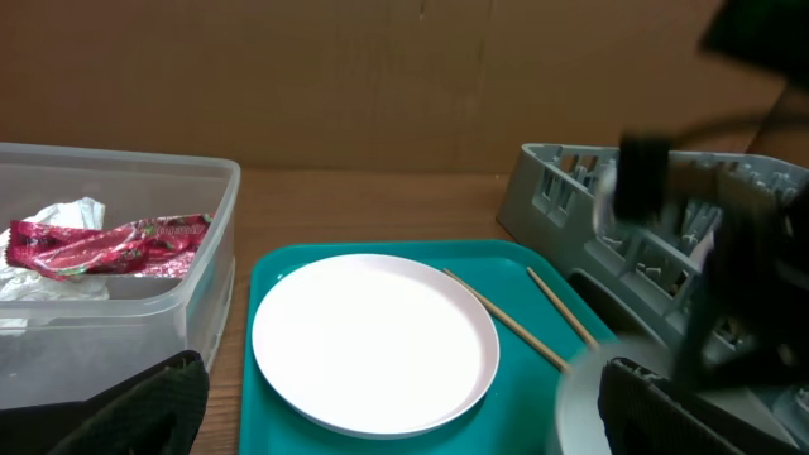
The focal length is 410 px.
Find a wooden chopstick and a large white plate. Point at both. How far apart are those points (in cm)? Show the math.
Wooden chopstick: at (518, 329), depth ≈ 36.1 cm
Large white plate: at (377, 345), depth ≈ 32.2 cm
Offset in the image plane ≈ 12.2 cm
Depth offset = 36.1 − 32.2 = 3.9 cm
Total distance = √(offset in the image plane² + depth offset²) = √(12.2² + 3.9²) = 12.8 cm
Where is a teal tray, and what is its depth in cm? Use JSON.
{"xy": [503, 427], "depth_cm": 27.9}
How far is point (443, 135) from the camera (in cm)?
64.1
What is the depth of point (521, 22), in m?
0.581
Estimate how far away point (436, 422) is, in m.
0.254
